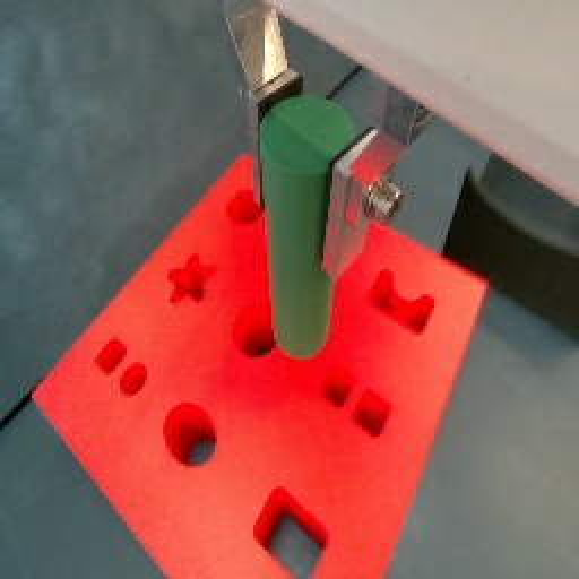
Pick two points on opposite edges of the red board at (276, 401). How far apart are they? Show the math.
Physical span ≈ 23.0 cm
Opposite edges: (103, 315), (419, 473)
Span in pixels = √((419 − 103)² + (473 − 315)²) = 353 px
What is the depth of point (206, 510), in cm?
19.5
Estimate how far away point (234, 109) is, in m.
0.39
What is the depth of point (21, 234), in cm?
29.0
